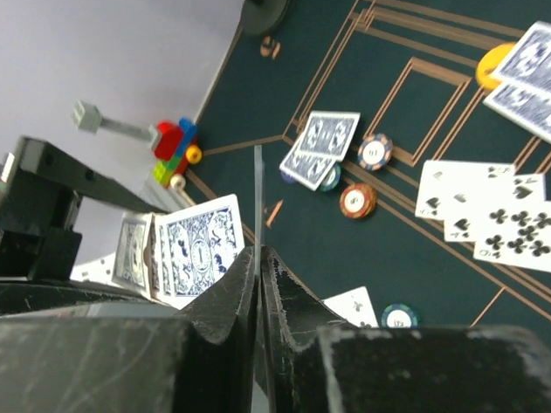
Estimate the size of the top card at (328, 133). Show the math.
Real size ≈ 6.3 cm
Edge pixels: (324, 156), (333, 111)
Apparent size = √((333 − 324)² + (156 − 111)²) = 46 px
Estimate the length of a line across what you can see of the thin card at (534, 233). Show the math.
Real size ≈ 6.2 cm
Edge pixels: (529, 268), (539, 202)
Apparent size = √((539 − 529)² + (268 − 202)²) = 67 px
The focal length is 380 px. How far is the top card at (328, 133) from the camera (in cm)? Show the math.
Distance from the camera = focal length × real size ÷ apparent size = 380 × 6.3 ÷ 46 = 52.0 cm
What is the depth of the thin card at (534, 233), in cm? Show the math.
Distance from the camera = focal length × real size ÷ apparent size = 380 × 6.2 ÷ 67 = 35.2 cm
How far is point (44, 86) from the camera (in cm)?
60.4
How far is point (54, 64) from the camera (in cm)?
59.3
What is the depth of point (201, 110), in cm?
72.8
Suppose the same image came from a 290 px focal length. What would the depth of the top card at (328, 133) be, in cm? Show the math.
Distance from the camera = focal length × real size ÷ apparent size = 290 × 6.3 ÷ 46 = 39.7 cm
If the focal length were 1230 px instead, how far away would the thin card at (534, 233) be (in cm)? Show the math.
Distance from the camera = focal length × real size ÷ apparent size = 1230 × 6.2 ÷ 67 = 113.8 cm
